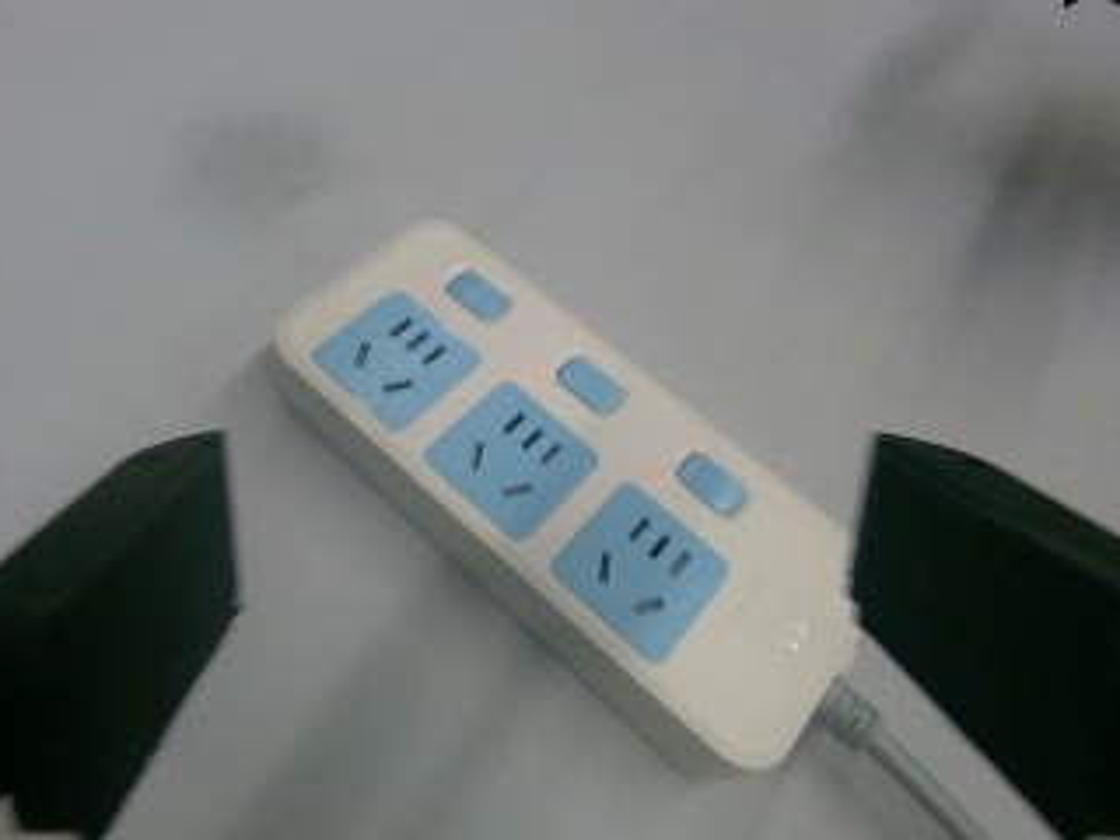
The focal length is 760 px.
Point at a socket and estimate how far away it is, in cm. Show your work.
Pixel: (509, 456)
Edge pixels: (468, 414), (557, 503)
Span in pixels = sqrt((557 - 468)^2 + (503 - 414)^2) = 126 px
Physical span: about 3.3 cm
Depth = focal length * physical span / span in pixels = 760 * 3.3 / 126 = 19.9 cm
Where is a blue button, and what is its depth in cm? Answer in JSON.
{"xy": [705, 477], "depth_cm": 20.3}
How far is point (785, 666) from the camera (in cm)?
18.0
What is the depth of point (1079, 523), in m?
0.07
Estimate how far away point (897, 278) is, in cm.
29.2
